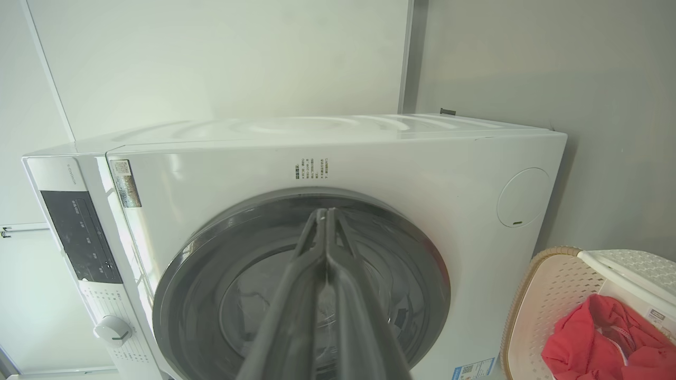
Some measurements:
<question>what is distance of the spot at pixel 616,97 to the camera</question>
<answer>377 mm</answer>
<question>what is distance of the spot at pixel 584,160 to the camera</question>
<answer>433 mm</answer>
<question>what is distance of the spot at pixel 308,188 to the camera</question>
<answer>394 mm</answer>
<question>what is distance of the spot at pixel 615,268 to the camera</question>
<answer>292 mm</answer>
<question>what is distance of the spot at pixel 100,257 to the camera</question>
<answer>440 mm</answer>
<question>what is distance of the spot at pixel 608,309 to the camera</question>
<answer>375 mm</answer>
